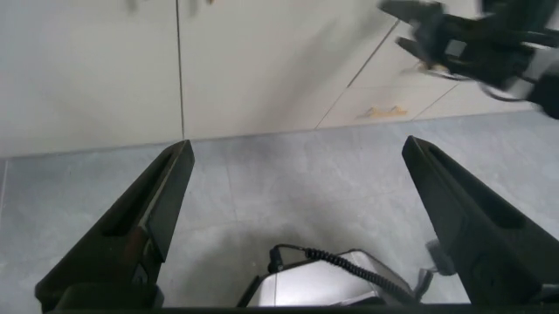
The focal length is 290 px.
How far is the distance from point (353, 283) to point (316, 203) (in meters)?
0.33

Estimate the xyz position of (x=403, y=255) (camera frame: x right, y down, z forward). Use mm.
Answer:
(411, 295, 896)

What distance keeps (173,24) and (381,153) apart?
864 millimetres

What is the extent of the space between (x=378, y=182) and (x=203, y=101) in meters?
0.68

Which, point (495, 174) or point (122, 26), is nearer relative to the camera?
point (122, 26)

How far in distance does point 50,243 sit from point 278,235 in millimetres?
575

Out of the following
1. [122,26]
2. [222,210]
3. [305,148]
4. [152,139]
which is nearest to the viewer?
[122,26]

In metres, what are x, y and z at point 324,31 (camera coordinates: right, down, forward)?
(0.086, -0.240, 0.497)

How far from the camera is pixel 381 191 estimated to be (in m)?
0.98

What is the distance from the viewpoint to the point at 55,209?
697mm

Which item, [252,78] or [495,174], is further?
[495,174]

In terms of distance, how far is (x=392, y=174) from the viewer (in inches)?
40.66

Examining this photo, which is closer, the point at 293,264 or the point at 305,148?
the point at 293,264

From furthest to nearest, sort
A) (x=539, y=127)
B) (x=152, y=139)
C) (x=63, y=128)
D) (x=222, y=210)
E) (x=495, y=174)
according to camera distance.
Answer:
(x=539, y=127) → (x=495, y=174) → (x=222, y=210) → (x=152, y=139) → (x=63, y=128)

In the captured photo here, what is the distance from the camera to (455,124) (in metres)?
1.25

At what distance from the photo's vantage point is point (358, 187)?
3.167ft

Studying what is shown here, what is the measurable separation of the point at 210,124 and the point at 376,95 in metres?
0.46

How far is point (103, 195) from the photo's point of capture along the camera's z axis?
0.74 metres

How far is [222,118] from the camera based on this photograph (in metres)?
0.69

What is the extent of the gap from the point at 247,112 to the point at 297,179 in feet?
1.04

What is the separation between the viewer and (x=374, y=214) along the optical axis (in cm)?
93.6

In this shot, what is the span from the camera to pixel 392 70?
2.212 ft

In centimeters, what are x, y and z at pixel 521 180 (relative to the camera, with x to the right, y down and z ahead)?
(110.2, 6.6, 122.2)
